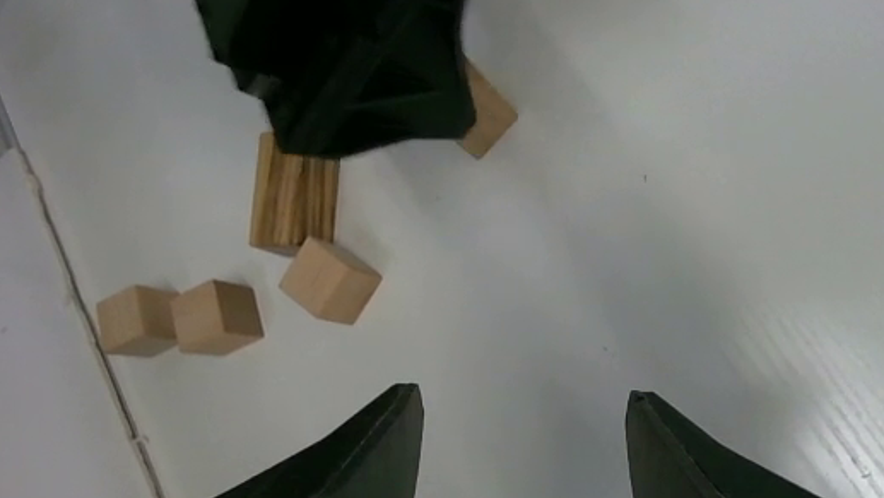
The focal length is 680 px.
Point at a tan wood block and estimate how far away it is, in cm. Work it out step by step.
Location: (325, 279)
Edge pixels: (295, 259), (365, 306)
Apparent span = sqrt((365 - 295)**2 + (306 - 259)**2) = 84 px
Actual span ~ 4.0 cm
Depth = focal length * actual span / apparent span = 680 * 4.0 / 84 = 32.4 cm
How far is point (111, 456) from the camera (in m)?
0.38
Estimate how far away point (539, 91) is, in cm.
32.5
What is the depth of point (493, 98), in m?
0.30
